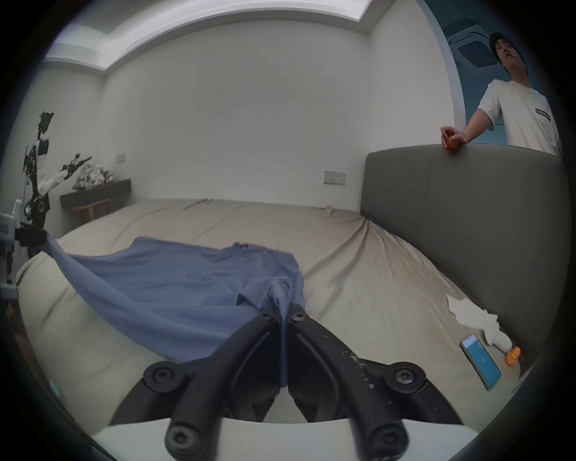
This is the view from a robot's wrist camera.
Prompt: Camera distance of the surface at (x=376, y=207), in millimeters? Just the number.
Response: 1047

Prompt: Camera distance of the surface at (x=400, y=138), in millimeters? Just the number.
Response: 1065

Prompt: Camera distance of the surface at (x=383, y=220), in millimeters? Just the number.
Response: 949

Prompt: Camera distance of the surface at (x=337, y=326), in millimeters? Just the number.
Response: 297

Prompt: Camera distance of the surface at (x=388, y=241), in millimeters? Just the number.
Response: 747

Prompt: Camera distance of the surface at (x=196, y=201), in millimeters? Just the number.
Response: 1232

